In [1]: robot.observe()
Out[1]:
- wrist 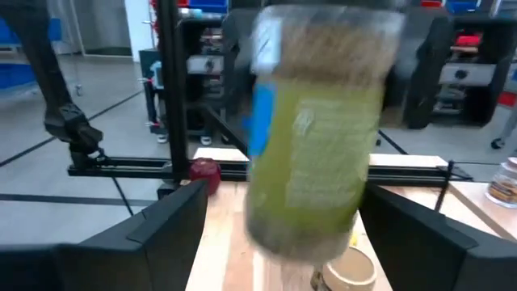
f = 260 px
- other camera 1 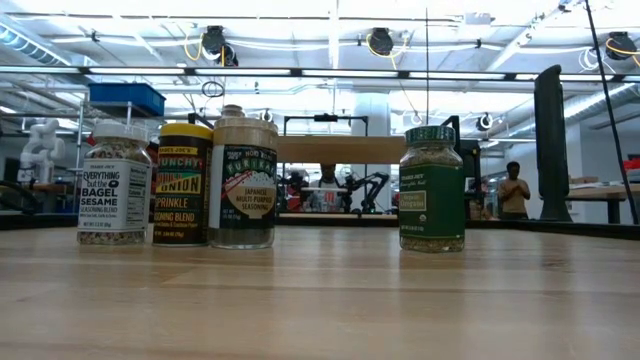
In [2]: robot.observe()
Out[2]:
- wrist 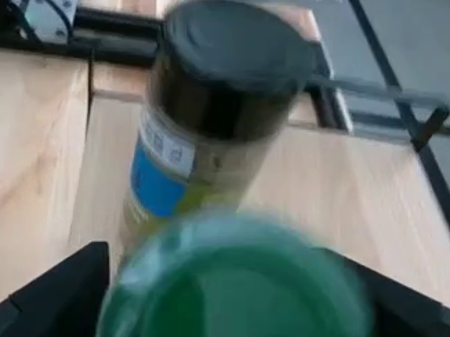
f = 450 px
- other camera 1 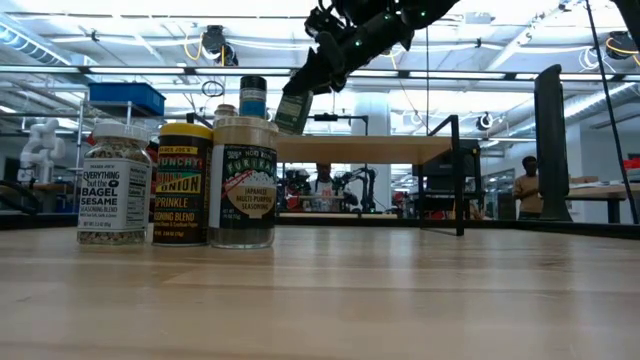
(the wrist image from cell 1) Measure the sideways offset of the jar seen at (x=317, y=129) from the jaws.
I'd say 0.3 in right.

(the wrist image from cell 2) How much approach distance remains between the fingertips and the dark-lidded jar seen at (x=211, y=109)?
Close to 0.9 in.

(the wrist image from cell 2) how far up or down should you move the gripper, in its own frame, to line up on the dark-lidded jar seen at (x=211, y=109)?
Looks like 1.3 in up.

